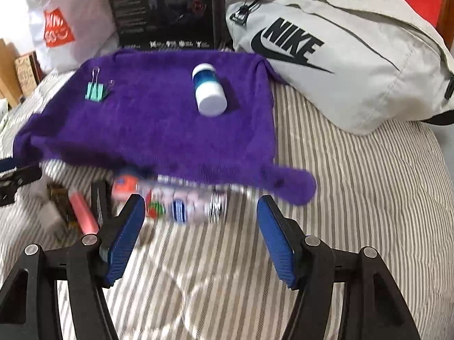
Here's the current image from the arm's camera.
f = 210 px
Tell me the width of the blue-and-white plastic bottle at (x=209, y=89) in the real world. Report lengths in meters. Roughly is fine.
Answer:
Probably around 0.03 meters.
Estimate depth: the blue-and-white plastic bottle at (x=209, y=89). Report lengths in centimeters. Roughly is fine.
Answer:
About 25 centimeters from the camera.
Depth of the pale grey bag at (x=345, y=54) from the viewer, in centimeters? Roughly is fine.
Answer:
Depth: 18 centimeters.
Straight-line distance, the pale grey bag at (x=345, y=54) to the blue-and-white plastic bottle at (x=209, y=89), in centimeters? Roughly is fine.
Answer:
It's about 17 centimeters.
